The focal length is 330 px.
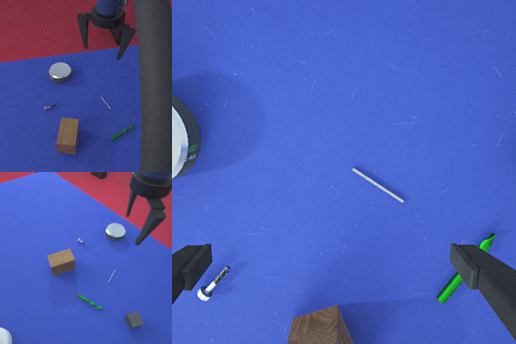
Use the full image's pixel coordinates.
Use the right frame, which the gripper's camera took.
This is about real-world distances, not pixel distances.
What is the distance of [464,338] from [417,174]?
0.615 ft

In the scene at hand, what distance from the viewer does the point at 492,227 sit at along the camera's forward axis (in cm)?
33.0

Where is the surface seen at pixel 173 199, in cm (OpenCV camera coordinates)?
(-16.7, 2.7, 32.2)

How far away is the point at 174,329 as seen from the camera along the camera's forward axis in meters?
0.35

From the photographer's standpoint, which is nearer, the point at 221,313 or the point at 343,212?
the point at 343,212

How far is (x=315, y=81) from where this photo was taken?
29.9 centimetres

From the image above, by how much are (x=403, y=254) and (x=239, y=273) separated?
168mm

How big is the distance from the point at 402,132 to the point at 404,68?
0.06 metres

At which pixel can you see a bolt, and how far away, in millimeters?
[208, 290], 333 millimeters

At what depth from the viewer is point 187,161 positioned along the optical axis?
0.950 ft

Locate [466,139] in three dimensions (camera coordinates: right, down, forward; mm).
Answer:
(113, -30, 311)

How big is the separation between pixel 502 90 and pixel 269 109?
21.1 cm

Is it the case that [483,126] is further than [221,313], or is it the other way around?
[221,313]

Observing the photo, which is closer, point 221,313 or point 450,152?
point 450,152

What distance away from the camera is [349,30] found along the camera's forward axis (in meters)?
0.29

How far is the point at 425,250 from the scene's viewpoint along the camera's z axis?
0.34m

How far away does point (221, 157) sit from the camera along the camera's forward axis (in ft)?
1.03

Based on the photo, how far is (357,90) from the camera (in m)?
0.30
